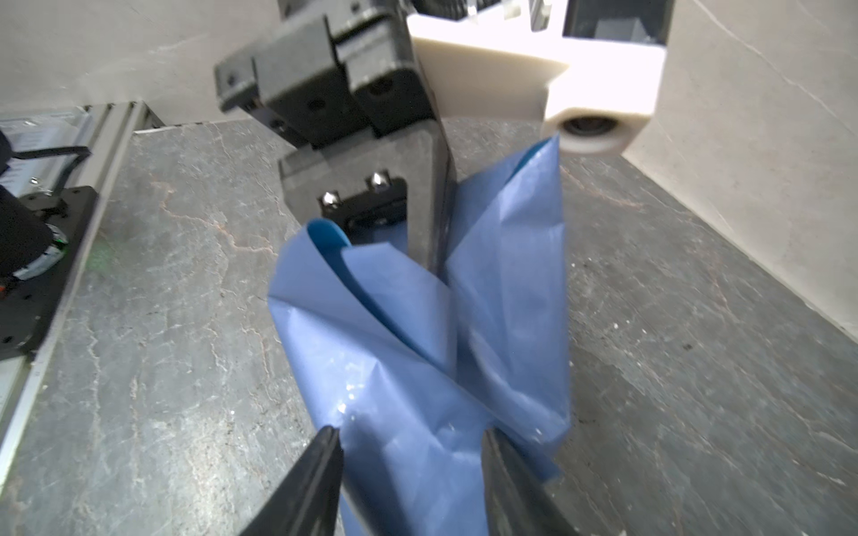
I want to know the distance between the gripper fingertips and the paper near x=418, y=371.
2.3 cm
